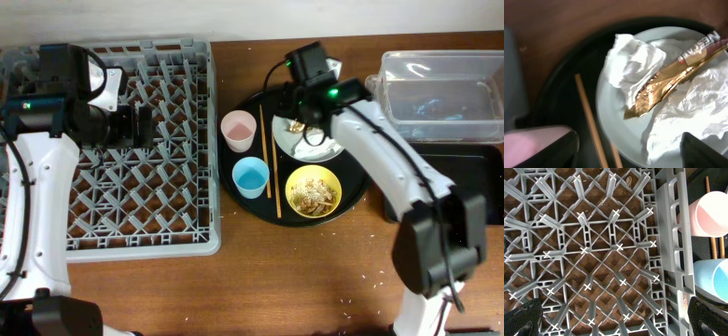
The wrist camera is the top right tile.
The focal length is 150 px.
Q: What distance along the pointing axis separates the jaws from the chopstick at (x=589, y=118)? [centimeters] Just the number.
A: 12.1
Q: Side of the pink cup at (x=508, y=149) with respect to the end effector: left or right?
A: left
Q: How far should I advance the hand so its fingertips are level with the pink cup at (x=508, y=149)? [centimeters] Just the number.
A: 5.4
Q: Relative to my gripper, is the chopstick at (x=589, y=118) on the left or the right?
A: left
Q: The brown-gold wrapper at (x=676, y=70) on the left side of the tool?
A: nope
